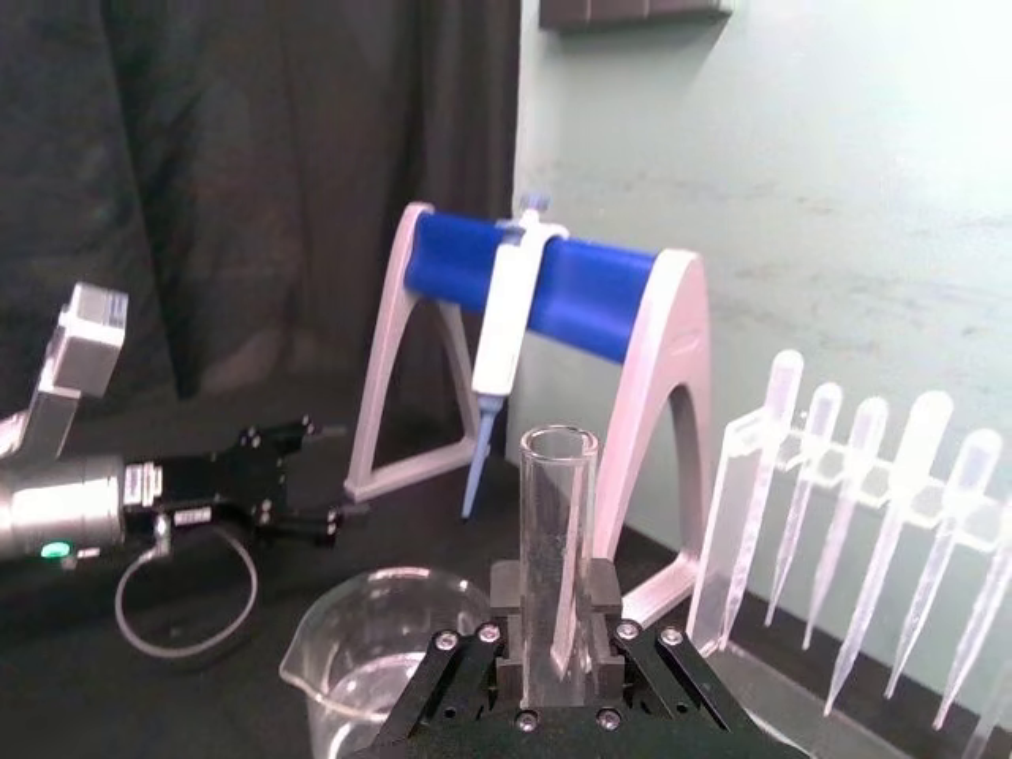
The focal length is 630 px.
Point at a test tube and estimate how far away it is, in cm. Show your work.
Location: (549, 554)
Opposite edges: (521, 566), (587, 566)
Size in the image = 587 − 521 = 66 px
True size ≈ 1.5 cm
Distance = focal length × true size ÷ size in the image = 630 × 1.5 ÷ 66 = 14.3 cm
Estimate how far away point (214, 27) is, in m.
0.688
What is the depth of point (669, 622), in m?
0.469
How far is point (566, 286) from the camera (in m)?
0.420
